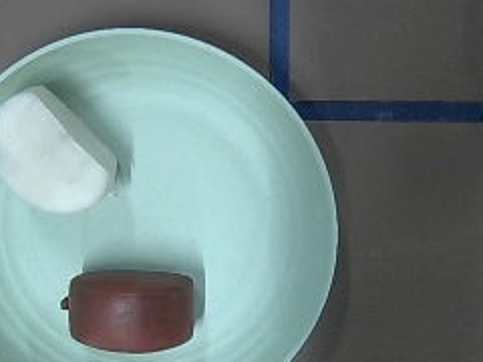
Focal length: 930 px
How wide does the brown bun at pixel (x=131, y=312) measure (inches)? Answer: roughly 1.6 inches
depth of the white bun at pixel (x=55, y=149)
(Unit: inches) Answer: 17.9 inches.
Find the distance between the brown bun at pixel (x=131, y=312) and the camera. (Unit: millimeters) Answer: I'd say 459 millimeters.
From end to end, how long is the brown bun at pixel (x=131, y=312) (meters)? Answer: My estimate is 0.062 meters.
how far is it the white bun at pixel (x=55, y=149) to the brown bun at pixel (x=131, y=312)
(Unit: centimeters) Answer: About 8.7 centimeters, straight-line.
